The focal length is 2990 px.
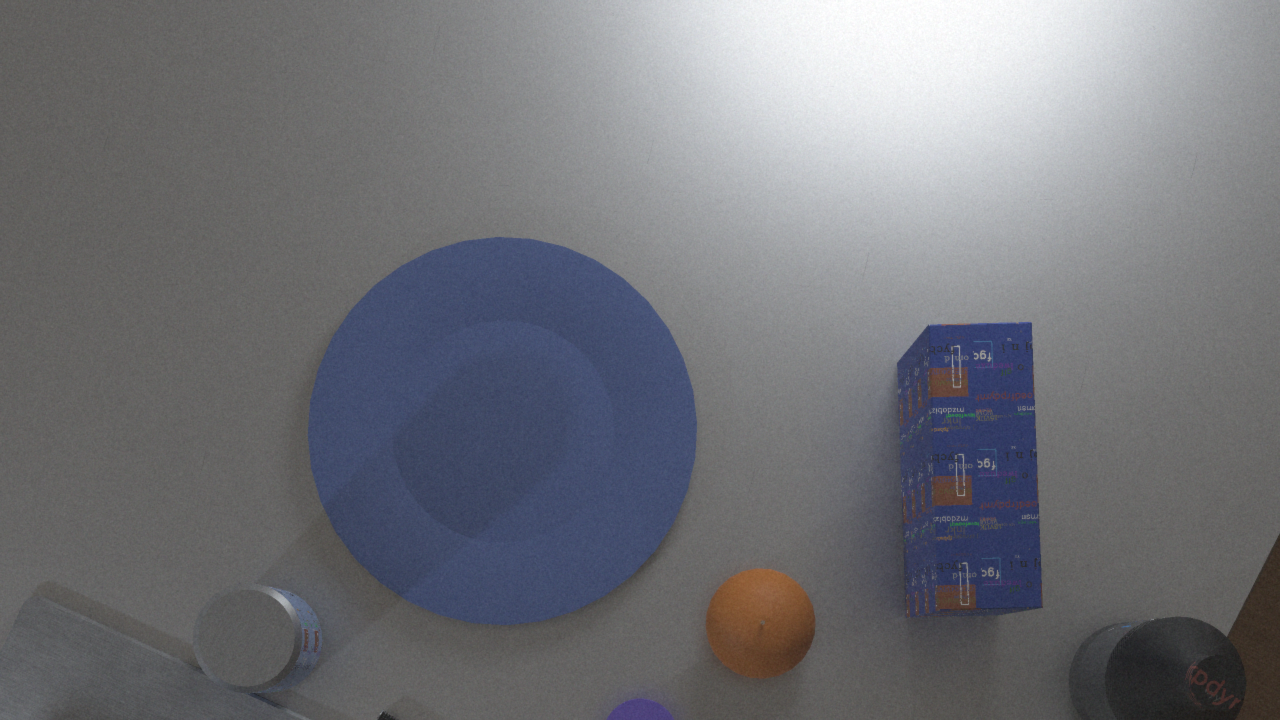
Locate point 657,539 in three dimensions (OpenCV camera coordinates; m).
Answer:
(0.011, 0.115, 1.905)

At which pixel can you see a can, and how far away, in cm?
(256, 639), 179.2 cm

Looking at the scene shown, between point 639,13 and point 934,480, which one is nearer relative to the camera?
point 934,480

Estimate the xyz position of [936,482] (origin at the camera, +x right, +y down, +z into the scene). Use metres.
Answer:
(0.170, 0.070, 1.711)

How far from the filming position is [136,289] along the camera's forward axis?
1937mm

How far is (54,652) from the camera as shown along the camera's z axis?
190.1 centimetres

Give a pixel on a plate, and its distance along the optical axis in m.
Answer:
(502, 431), 1.924 m

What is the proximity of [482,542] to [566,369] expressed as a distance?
0.406ft

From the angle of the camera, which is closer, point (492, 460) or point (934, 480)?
point (934, 480)

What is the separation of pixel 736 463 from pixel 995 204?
0.784 feet

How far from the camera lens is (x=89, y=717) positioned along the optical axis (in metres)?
1.896

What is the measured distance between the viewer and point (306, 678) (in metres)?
1.911

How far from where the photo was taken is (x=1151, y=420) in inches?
75.92

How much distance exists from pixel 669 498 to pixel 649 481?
0.017 meters

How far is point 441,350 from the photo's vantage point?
1929 millimetres

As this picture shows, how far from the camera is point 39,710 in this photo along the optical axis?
1897 millimetres

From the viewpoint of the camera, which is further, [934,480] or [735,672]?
[735,672]

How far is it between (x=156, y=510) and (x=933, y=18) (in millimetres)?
598

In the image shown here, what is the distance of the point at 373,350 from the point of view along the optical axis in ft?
6.305
